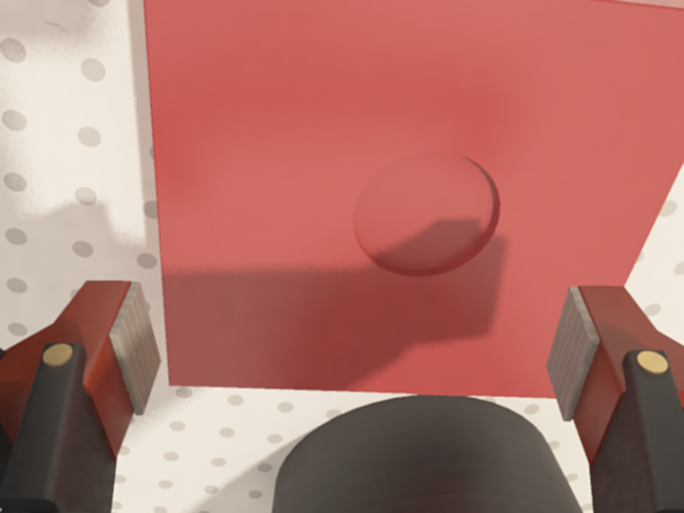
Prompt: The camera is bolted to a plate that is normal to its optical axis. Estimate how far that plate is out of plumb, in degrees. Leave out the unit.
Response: 54

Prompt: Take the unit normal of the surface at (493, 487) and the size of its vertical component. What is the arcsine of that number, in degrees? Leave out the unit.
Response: 3

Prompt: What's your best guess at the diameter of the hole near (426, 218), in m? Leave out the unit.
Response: 0.038

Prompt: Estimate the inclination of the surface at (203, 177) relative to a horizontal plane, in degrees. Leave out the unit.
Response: 0

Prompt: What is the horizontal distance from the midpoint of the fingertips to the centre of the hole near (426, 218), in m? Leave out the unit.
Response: 0.022

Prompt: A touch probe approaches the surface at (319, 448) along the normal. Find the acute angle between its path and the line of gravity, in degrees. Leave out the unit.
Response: 85

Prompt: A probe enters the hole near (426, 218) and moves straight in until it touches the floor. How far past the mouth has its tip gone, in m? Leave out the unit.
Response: 0.003

